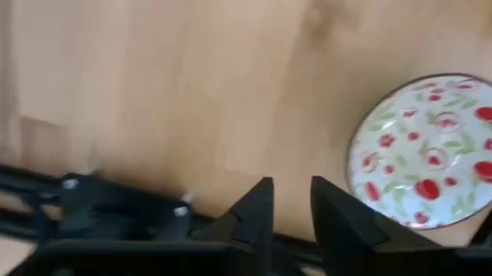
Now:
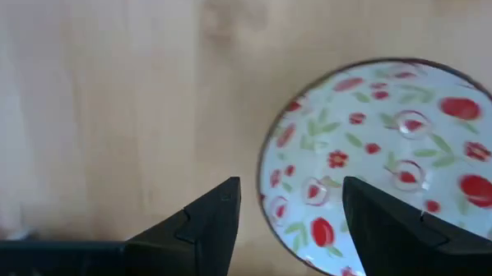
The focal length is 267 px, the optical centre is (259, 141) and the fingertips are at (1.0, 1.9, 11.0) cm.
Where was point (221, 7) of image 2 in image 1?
[324, 7]
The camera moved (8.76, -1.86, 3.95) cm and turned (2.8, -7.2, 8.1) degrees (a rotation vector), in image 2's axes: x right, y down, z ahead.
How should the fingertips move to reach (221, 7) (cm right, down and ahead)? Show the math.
Same point in image 1: (324, 7)
Lens distortion: small
Without the rotation = (324, 7) rotated by (-2.8, 7.2, -8.1) degrees = (339, 8)
Disparity in x = 339 − 221 = 118 px
Pixels from centre = 339 − 259 = 80 px
Depth = (focal length × move right − pixels from centre × move ahead) ÷ disparity = (267 × 8.76 − 80 × 3.95) ÷ 118 = (2338.92 − 316) ÷ 118 = 2022.92 ÷ 118 = 17.1 cm
Right of the camera = (x − centre x) × depth ÷ focal length = (221 − 259) × 17.1 ÷ 267 = -2.4 cm
Down from the camera = (y − centre y) × depth ÷ focal length = (7 − 141) × 17.1 ÷ 267 = -8.6 cm
Offset = (right, down, depth) − fingertips = (-2.4, -8.6, 17.1) − (1.0, 1.9, 11.0) = (-3.4, -10.5, 6.1) cm
Would the fingertips close on that exact spot? no
